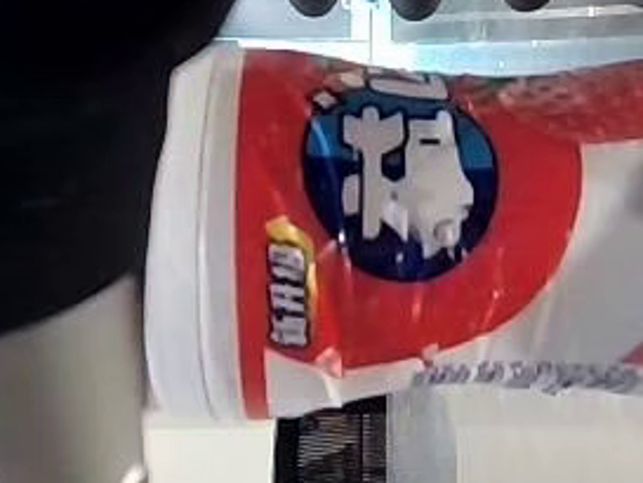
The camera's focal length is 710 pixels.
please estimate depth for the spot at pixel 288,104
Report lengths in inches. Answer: 4.2 inches
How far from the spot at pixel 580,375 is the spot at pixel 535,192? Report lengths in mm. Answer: 33 millimetres
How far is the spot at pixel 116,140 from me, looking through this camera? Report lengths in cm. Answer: 6.0 centimetres
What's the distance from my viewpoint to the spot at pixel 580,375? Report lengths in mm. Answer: 124 millimetres
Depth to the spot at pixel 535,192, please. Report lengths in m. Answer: 0.114 metres
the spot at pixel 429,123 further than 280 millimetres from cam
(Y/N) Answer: N
